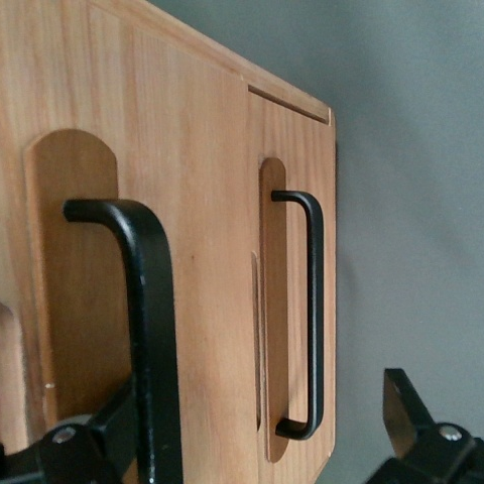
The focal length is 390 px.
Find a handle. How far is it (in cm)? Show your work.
Position in the image: (137, 229)
Opposite edges: (107, 200), (181, 456)
Apparent span = sqrt((181 - 107)^2 + (456 - 200)^2) = 266 px
Physical span: about 8.7 cm
Distance = focal length * physical span / apparent span = 390 * 8.7 / 266 = 12.8 cm
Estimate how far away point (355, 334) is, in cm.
38.5
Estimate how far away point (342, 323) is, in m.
0.39
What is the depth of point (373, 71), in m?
0.35
